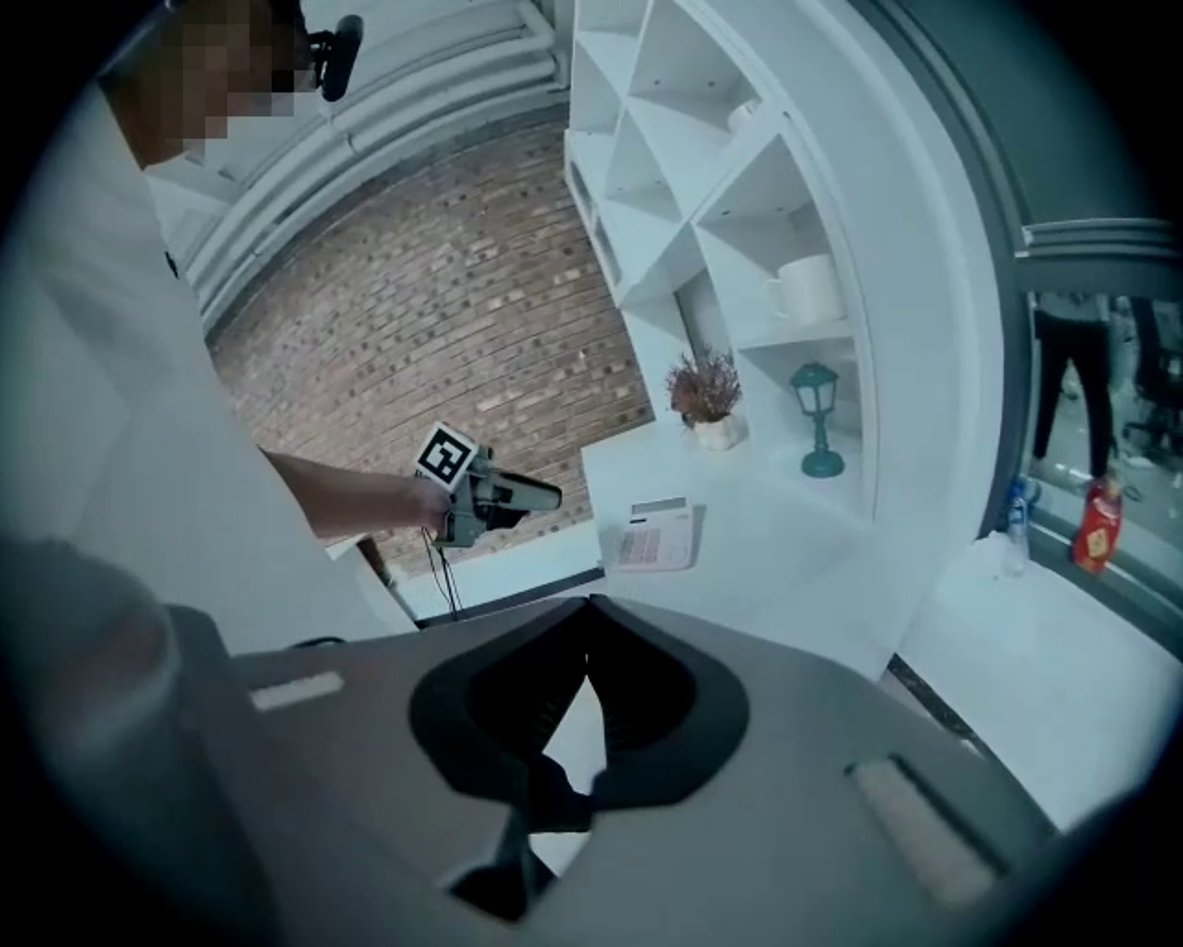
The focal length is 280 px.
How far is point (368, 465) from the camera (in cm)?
126.2
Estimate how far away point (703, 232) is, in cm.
40.4
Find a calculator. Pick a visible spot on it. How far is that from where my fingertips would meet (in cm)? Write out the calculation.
Where the fingertips would meet: pixel (574, 595), depth ≈ 10.7 cm
Calculator: pixel (658, 537), depth ≈ 42.6 cm
Forward = object depth - fingertip depth = 42.6 - 10.7 = 31.9 cm
Right of the fingertips ≈ 11.2 cm
Down from the fingertips ≈ 6.3 cm
Total distance = sqrt(forward^2 + right^2 + down^2) = sqrt(31.9^2 + 11.2^2 + 6.3^2) = 34.4 cm
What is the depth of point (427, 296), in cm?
108.4
